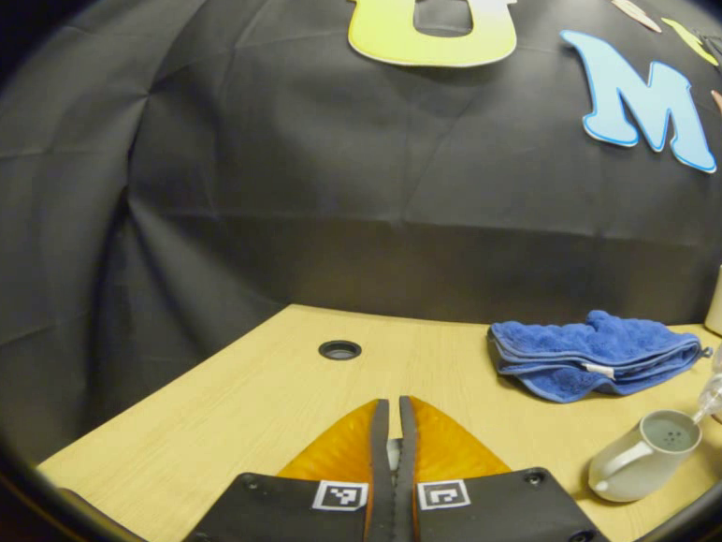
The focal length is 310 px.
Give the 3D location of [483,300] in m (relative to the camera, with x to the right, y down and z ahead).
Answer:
(0.201, 0.057, 0.460)

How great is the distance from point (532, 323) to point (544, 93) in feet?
1.52

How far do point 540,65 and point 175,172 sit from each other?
71.0cm

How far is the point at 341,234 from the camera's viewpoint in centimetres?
48.3

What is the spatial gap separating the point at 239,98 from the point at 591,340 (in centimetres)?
69.9

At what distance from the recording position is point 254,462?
0.17m

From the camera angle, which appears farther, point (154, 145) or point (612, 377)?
point (154, 145)

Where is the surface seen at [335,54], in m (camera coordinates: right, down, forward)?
(-0.058, -0.421, 0.389)

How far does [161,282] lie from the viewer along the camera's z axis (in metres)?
0.52

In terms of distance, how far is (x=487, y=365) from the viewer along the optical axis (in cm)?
35.1

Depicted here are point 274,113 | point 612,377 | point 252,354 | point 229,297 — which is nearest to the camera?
point 612,377

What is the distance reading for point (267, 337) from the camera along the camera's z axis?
41.2 centimetres

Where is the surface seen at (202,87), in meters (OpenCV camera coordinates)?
(-0.315, -0.388, 0.407)

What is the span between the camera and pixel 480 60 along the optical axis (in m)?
0.35

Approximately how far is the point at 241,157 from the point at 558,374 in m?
0.59

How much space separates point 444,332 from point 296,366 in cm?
24.3

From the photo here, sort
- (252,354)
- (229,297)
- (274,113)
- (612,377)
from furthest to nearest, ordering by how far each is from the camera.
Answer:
(229,297) > (274,113) > (252,354) > (612,377)

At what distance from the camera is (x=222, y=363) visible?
1.058 ft

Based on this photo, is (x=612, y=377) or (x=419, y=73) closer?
(x=612, y=377)

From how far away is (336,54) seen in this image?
0.39 m

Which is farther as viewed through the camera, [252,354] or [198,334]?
[198,334]

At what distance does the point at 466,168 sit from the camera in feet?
1.36

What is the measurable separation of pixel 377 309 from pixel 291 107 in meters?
0.42
